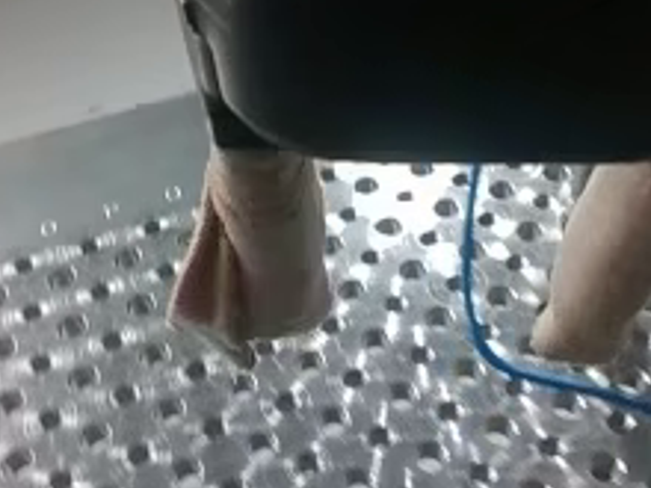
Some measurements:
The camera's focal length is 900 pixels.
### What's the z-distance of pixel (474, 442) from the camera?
~23.4 centimetres

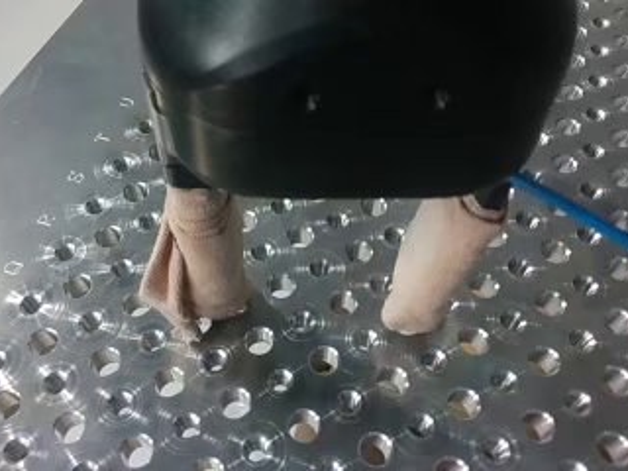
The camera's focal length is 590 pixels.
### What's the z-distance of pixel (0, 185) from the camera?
~20.7 centimetres

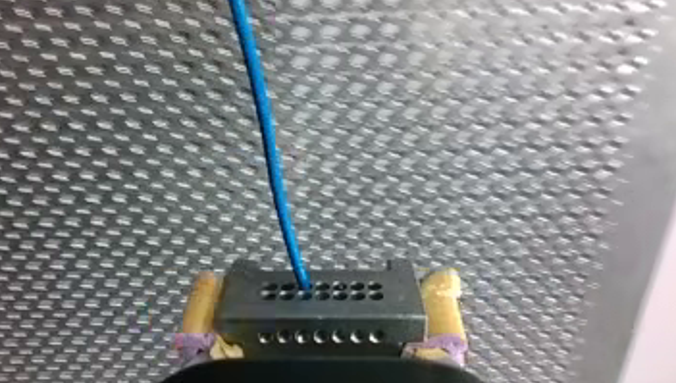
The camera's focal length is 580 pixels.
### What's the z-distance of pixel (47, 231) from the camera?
~45.5 centimetres

